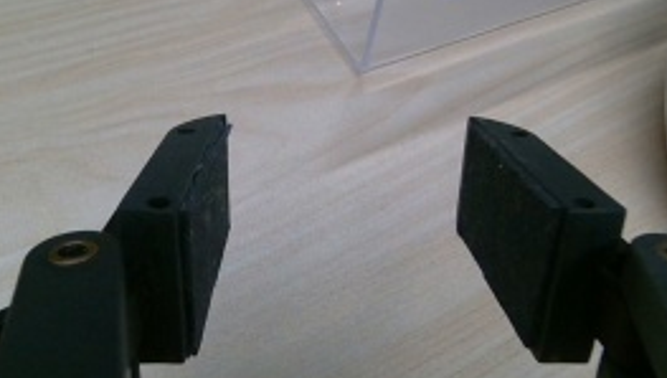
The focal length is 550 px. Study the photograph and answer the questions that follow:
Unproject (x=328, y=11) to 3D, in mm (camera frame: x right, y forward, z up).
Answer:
(-2, 208, 68)

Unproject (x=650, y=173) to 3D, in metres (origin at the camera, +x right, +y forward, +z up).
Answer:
(0.108, 0.190, 0.005)

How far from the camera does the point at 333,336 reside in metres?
0.147

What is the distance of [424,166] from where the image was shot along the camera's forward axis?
7.04 inches

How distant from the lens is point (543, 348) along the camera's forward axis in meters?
0.087

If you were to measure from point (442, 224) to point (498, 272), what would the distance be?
73mm

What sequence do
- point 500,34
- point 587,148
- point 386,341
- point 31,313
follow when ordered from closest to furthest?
point 31,313
point 386,341
point 587,148
point 500,34

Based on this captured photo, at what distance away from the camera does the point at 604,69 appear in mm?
214

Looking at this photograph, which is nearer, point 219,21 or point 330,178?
point 330,178

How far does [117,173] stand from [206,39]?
6.2cm

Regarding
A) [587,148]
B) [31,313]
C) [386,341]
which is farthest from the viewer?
[587,148]

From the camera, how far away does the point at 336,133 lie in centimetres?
18.1

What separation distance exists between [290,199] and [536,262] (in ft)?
0.307

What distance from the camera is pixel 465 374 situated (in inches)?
5.77

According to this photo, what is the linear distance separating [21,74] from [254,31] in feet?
0.263

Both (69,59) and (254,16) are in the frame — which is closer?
(69,59)

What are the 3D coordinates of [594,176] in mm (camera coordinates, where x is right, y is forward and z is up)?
(87, 187, 4)

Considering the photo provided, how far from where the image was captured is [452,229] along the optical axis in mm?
168

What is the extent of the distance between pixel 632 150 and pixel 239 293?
14.3cm

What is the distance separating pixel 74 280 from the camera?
0.065 m

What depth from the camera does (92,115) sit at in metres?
0.171

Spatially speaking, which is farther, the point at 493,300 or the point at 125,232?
the point at 493,300

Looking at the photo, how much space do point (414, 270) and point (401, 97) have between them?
64 mm
